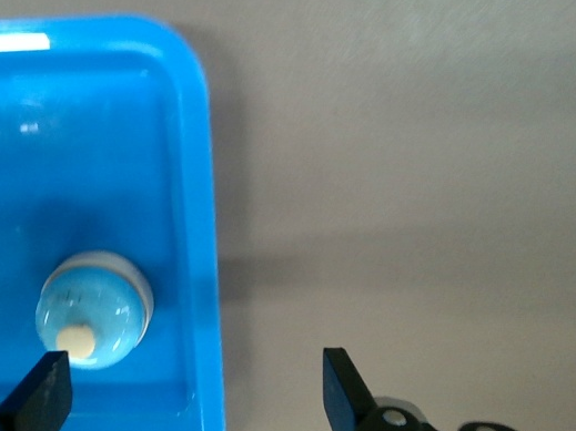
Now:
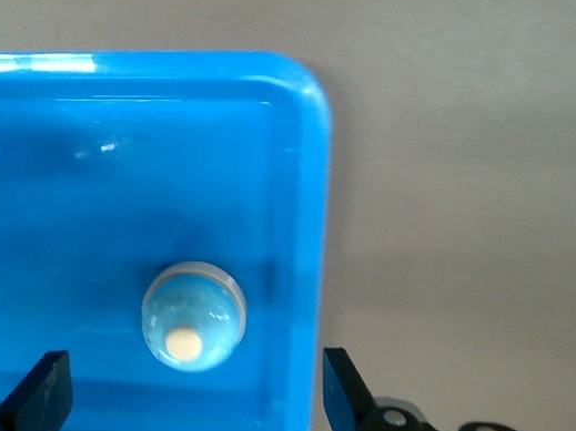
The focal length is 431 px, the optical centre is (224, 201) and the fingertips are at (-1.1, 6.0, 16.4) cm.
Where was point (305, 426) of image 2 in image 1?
[218, 416]
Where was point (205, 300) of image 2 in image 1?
[99, 294]
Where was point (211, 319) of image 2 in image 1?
[106, 313]
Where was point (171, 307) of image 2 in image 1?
[63, 304]
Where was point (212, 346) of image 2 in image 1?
[112, 340]
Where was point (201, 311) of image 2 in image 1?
[94, 306]
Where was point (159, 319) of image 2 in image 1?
[51, 318]
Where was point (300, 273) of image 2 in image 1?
[192, 256]
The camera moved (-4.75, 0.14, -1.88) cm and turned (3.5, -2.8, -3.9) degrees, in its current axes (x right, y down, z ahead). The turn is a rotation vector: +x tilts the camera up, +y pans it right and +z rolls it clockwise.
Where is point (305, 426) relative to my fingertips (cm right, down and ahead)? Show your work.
In image 1: (218, 416)
Lens distortion: small
Corrected for the turn = (218, 416) rotated by (-3.5, 2.8, 3.9) degrees = (223, 450)
Parallax in x = 223 - 305 = -82 px
Pixels from centre = 223 - 224 = -1 px
Depth = (focal length * move right - pixels from centre * move ahead) / parallax = (431 * (-4.75) - (-1) * (-1.88)) / (-82) = (-2047.25 - 1.88) / (-82) = -2049.13 / (-82) = 25.0 cm
Right of the camera ≈ 4.8 cm
Down from the camera ≈ 13.2 cm
Offset = (right, down, depth) - fingertips = (4.8, 13.2, 25.0) - (-1.1, 6.0, 16.4) = (5.9, 7.2, 8.6) cm
Between the fingers? no
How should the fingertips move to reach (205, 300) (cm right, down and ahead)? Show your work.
In image 1: (99, 294)
Lens distortion: small
Corrected for the turn = (99, 294) rotated by (-3.5, 2.8, 3.9) degrees = (113, 312)
Parallax in x = 113 - 205 = -92 px
Pixels from centre = 113 - 224 = -111 px
Depth = (focal length * move right - pixels from centre * move ahead) / parallax = (431 * (-4.75) - (-111) * (-1.88)) / (-92) = (-2047.25 - 208.68) / (-92) = -2255.93 / (-92) = 24.5 cm
Right of the camera = (x - centre x) * depth / focal length = (205 - 224) * 24.5 / 431 = -1.1 cm
Down from the camera = (y - centre y) * depth / focal length = (300 - 201) * 24.5 / 431 = 5.6 cm
Offset = (right, down, depth) - fingertips = (-1.1, 5.6, 24.5) - (-1.1, 6.0, 16.4) = (0.0, -0.4, 8.1) cm
Between the fingers? no
